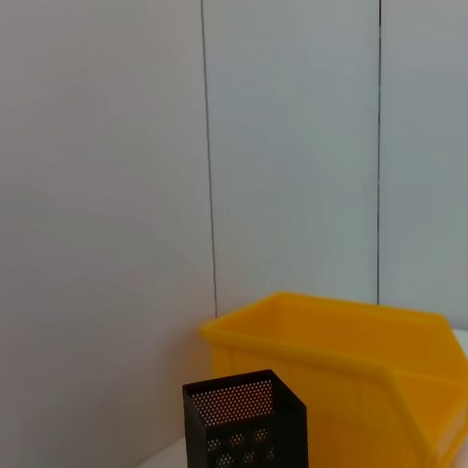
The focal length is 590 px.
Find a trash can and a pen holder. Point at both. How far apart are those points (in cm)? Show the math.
Trash can: at (351, 375), depth ≈ 46.7 cm
Pen holder: at (246, 420), depth ≈ 39.0 cm
Gap across the image ≈ 8.1 cm
Depth gap = 46.7 - 39.0 = 7.7 cm
Straight-line distance = sqrt(gap across the image^2 + depth gap^2) = sqrt(8.1^2 + 7.7^2) = 11.2 cm
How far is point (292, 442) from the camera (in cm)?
40.8
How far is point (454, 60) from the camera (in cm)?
84.3
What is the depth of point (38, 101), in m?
0.426
